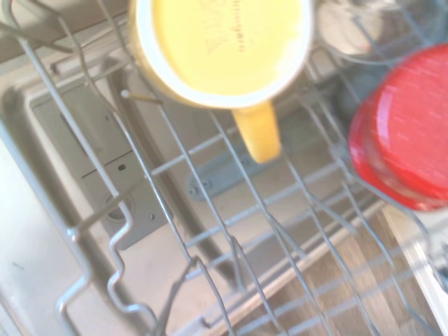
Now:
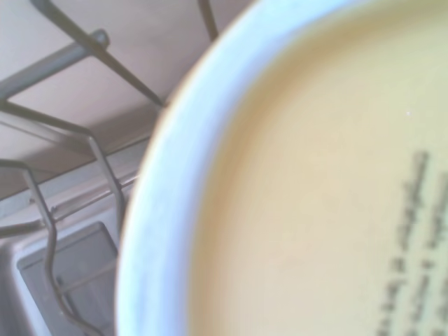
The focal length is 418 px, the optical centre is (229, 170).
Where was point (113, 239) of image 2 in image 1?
[98, 89]
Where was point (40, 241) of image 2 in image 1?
[44, 89]
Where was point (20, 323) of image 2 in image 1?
[36, 146]
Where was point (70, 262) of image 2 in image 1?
[68, 103]
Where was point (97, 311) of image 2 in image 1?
[91, 139]
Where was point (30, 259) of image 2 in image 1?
[38, 101]
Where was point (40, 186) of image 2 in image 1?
[36, 50]
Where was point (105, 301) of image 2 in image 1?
[96, 132]
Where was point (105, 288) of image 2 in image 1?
[96, 123]
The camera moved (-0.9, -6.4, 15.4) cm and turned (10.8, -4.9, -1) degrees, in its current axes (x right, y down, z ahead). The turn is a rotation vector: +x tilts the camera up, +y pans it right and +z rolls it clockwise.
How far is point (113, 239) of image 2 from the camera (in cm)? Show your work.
Match in image 1: (98, 89)
Lens distortion: small
With the camera's turn undone = (98, 89) rotated by (-10.8, 4.9, 1) degrees = (139, 168)
Shift in y = 168 − 239 = -71 px
Pixels from centre = 168 − 170 = -2 px
Depth = (focal length × move down − pixels from centre × move ahead) / shift = (418 × (-6.4) − (-2) × 15.4) / (-71) = (-2675.2 − (-30.8)) / (-71) = -2644.4 / (-71) = 37.2 cm
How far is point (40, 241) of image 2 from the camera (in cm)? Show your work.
Match in image 1: (44, 89)
Lens distortion: small
With the camera's turn undone = (44, 89) rotated by (-10.8, 4.9, 1) degrees = (89, 167)
Shift in y = 167 − 241 = -74 px
Pixels from centre = 167 − 170 = -3 px
Depth = (focal length × move down − pixels from centre × move ahead) / shift = (418 × (-6.4) − (-3) × 15.4) / (-74) = (-2675.2 − (-46.2)) / (-74) = -2629 / (-74) = 35.5 cm
